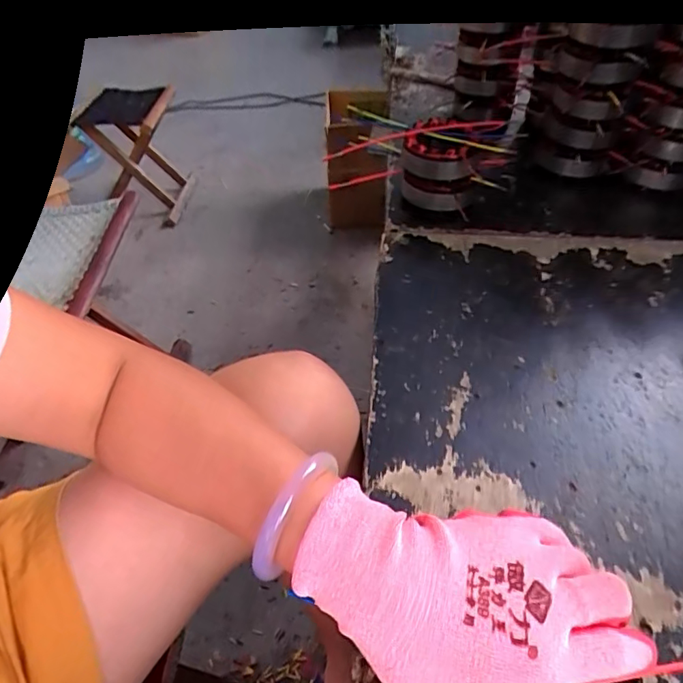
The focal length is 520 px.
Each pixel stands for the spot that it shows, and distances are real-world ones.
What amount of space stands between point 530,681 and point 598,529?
15.6 centimetres

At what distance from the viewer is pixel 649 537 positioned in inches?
13.19

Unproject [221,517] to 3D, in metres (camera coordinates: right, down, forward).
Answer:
(-0.064, 0.094, 0.275)

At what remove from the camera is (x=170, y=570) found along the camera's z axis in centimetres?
36.7

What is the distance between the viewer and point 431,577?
224 mm

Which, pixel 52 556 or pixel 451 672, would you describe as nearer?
pixel 451 672

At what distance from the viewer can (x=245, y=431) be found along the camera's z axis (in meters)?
0.297

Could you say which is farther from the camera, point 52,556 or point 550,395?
point 550,395

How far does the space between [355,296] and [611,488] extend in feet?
3.471

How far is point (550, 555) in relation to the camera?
24.7 centimetres

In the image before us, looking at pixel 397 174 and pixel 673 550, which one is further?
pixel 397 174

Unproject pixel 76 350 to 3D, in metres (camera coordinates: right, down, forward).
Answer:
(-0.152, 0.005, 0.297)

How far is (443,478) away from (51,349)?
26.1cm

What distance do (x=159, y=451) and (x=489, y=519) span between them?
0.596 feet

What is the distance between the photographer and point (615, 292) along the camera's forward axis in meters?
0.495

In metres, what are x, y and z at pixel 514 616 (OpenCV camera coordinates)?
(0.073, 0.117, 0.220)

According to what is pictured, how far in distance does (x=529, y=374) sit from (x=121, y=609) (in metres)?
0.354

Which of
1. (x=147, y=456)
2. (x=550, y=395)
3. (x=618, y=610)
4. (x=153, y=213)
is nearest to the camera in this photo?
(x=618, y=610)

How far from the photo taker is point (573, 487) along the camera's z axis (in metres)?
0.358

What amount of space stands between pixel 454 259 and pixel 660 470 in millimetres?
268

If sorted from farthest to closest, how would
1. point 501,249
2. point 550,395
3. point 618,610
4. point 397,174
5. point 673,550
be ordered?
point 397,174 > point 501,249 > point 550,395 > point 673,550 > point 618,610

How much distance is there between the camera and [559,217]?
2.015 ft

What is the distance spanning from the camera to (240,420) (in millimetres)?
304
